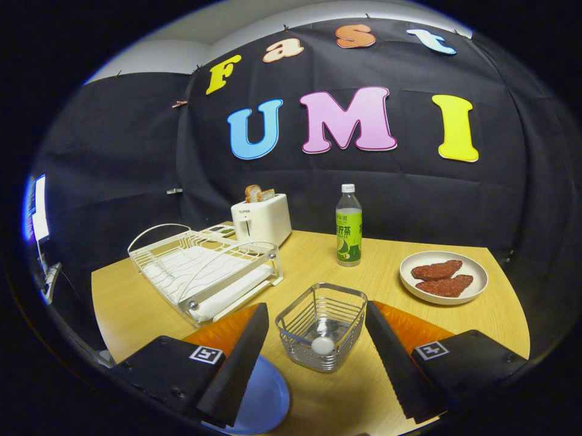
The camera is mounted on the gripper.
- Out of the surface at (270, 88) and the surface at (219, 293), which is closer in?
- the surface at (219, 293)
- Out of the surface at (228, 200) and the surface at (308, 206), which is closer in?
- the surface at (308, 206)
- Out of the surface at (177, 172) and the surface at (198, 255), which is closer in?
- the surface at (198, 255)
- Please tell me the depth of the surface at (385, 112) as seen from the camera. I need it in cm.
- ~53.2 cm
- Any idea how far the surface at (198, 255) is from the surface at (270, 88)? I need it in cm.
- ~83.8 cm
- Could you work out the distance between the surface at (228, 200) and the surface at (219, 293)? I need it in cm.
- ~75.4 cm
